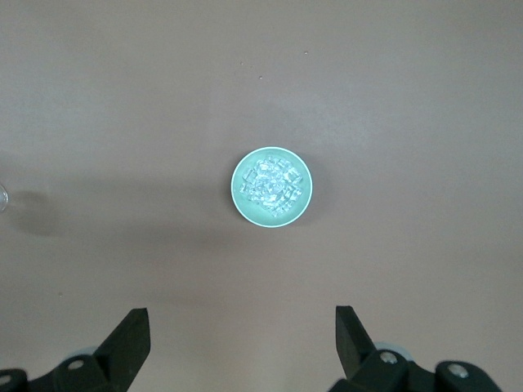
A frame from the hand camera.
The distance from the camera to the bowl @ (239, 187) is 0.555 meters.
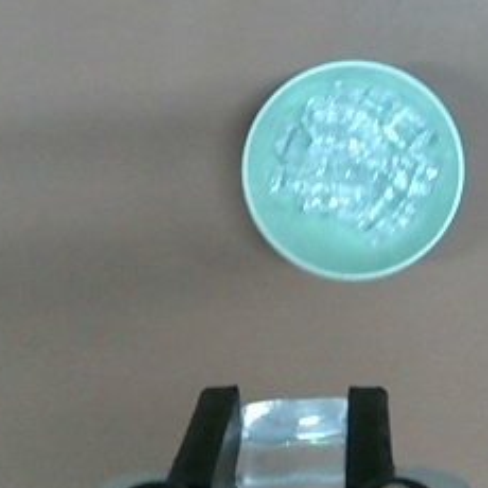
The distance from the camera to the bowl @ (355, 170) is 0.532 meters.
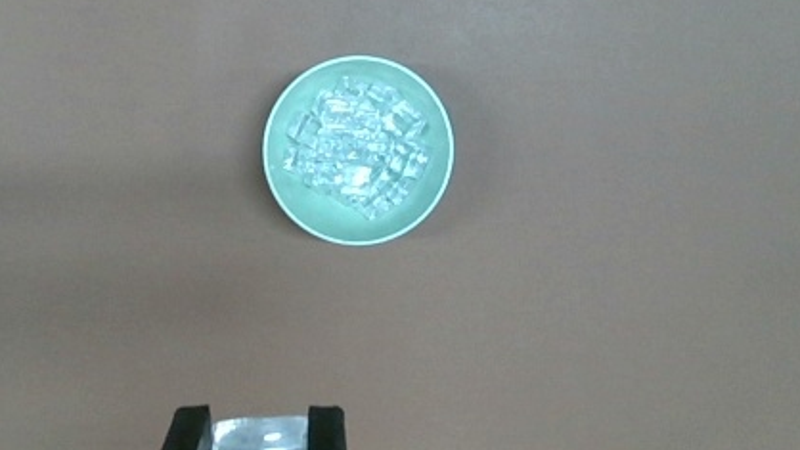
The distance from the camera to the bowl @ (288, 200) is 0.548 meters.
